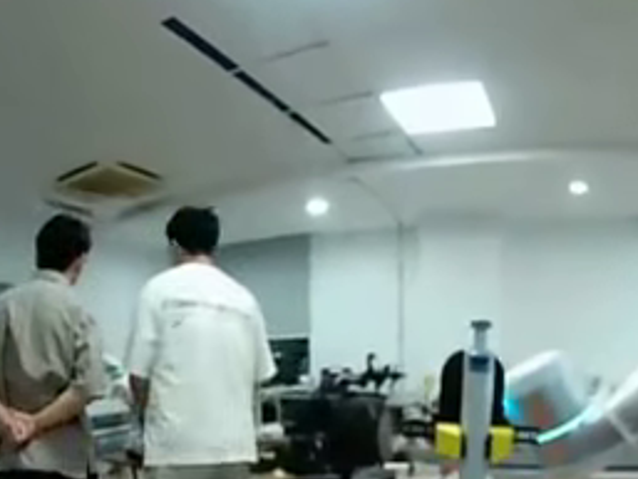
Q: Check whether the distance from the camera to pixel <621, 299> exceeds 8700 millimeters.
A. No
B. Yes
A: A. No
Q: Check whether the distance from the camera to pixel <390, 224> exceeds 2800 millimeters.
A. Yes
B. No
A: A. Yes
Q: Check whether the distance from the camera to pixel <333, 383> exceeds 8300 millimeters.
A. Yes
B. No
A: B. No
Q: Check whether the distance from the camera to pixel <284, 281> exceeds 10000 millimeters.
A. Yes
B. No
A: B. No
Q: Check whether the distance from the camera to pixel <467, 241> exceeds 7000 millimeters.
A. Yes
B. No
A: B. No
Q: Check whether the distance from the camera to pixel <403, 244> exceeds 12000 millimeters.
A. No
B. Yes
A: A. No
